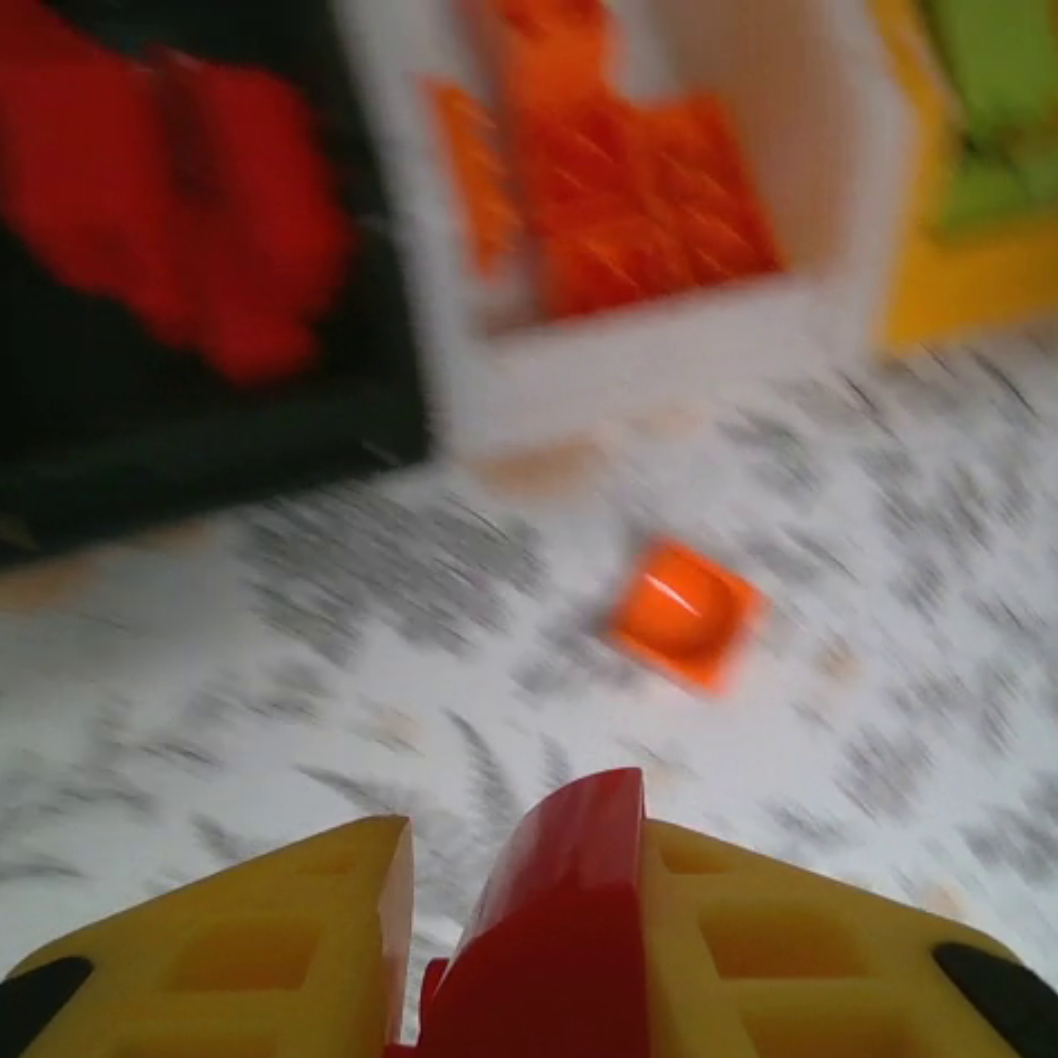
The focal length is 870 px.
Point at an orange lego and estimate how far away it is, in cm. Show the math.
Pixel: (683, 616)
Opposite edges: (632, 586), (738, 643)
Apparent span = √((738 − 632)² + (643 − 586)²) = 120 px
True span ≈ 3.3 cm
Depth = focal length × true span / apparent span = 870 × 3.3 / 120 = 23.9 cm
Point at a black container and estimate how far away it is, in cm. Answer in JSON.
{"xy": [43, 423], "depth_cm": 24.3}
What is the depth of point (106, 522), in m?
0.211
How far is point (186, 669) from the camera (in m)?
0.238
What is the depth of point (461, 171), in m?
0.236
